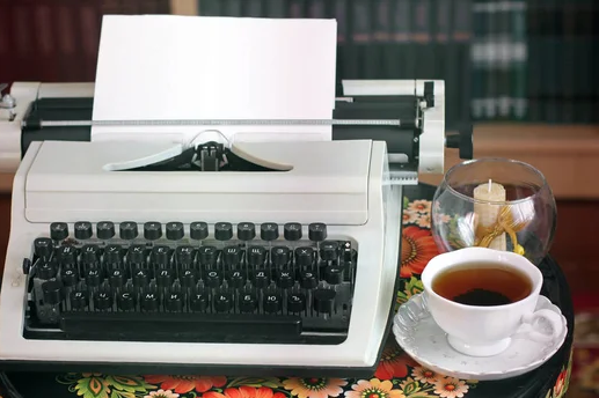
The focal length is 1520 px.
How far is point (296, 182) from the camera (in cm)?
127.6
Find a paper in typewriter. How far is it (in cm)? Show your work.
Position in the image: (214, 75)
Opposite edges: (96, 78), (333, 73)
Size in the image = √((333 - 96)² + (78 - 73)²) = 237 px
Real size ≈ 21.5 cm
Distance = focal length · real size / size in the image = 1520 · 21.5 / 237 = 137.9 cm
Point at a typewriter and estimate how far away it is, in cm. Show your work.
Position in the image: (202, 237)
Opposite edges: (7, 251), (470, 154)
Size in the image = √((470 - 7)² + (251 - 154)²) = 473 px
Real size ≈ 39.3 cm
Distance = focal length · real size / size in the image = 1520 · 39.3 / 473 = 126.3 cm
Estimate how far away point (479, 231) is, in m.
1.331
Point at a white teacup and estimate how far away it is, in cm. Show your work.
Position in the image: (489, 317)
Opposite edges: (421, 278), (560, 332)
Size in the image = √((560 - 421)² + (332 - 278)²) = 149 px
Real size ≈ 11.7 cm
Distance = focal length · real size / size in the image = 1520 · 11.7 / 149 = 119.4 cm
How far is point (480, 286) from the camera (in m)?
1.230
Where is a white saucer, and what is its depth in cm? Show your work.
Position in the image: (465, 366)
Opposite edges: (395, 336), (550, 356)
Size in the image = √((550 - 395)² + (356 - 336)²) = 156 px
Real size ≈ 12.5 cm
Distance = focal length · real size / size in the image = 1520 · 12.5 / 156 = 121.8 cm
